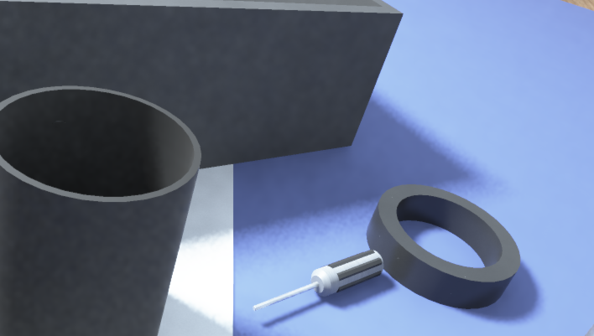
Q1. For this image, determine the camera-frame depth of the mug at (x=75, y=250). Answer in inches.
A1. 9.2

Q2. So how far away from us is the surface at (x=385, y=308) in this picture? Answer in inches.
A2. 15.0

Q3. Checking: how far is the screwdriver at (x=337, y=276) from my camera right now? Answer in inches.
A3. 14.5

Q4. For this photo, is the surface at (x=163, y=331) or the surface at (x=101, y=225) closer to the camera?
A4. surface at (x=101, y=225)

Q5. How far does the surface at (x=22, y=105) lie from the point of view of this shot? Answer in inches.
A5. 10.5

